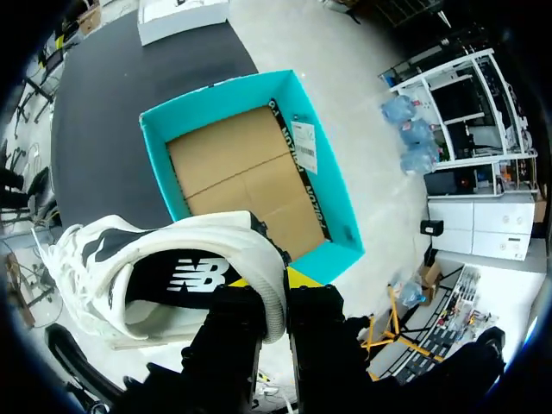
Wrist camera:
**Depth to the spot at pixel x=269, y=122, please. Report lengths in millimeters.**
I'd estimate 426 millimeters.

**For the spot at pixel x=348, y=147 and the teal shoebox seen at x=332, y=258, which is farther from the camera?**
The spot at pixel x=348, y=147 sits farther back.

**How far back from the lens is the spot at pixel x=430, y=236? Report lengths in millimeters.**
Approximately 2143 millimeters.

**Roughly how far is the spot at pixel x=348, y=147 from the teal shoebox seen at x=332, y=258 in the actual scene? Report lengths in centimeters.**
Approximately 135.5 centimeters.

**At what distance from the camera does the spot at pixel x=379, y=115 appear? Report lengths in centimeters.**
164.4 centimeters.

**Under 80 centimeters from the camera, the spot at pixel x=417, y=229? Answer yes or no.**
No

